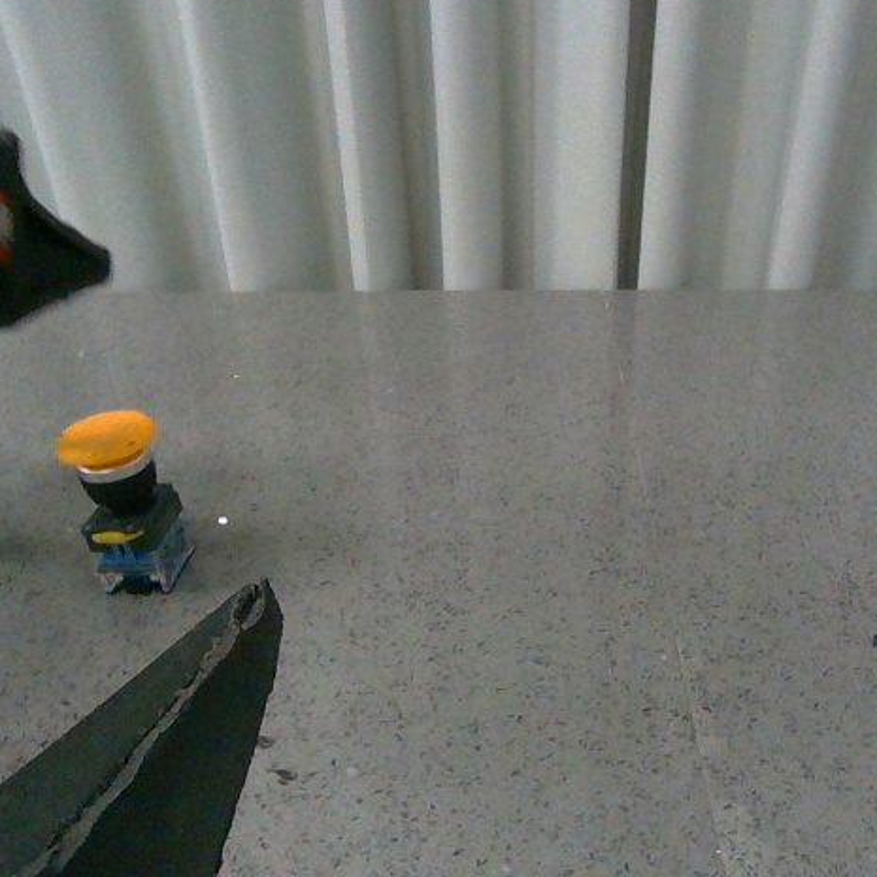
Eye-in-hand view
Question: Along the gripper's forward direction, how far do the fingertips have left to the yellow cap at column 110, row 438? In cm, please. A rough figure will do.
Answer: 18 cm.

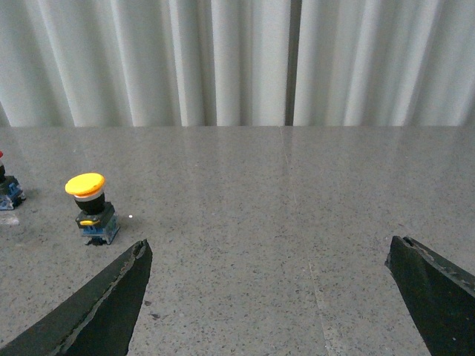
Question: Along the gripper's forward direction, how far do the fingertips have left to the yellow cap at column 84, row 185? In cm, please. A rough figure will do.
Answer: 18 cm.

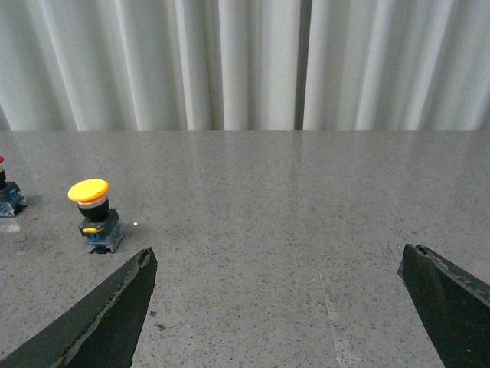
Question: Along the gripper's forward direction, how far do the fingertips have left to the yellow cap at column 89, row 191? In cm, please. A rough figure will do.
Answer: 18 cm.

